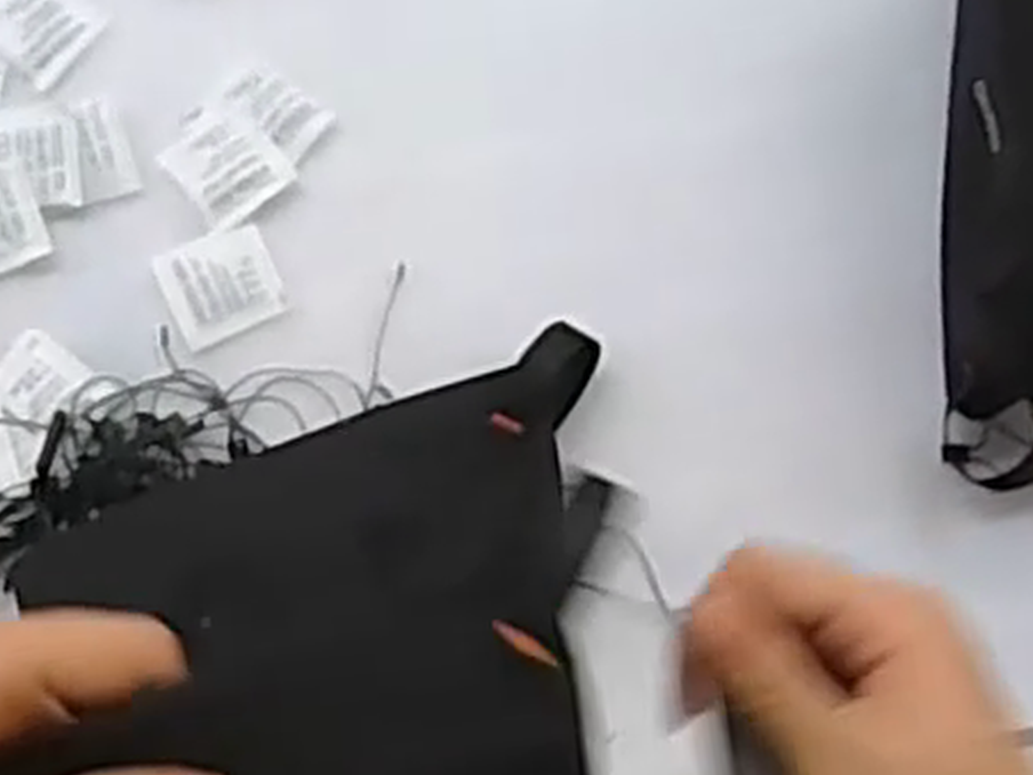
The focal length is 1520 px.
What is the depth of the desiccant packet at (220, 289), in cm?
56.5
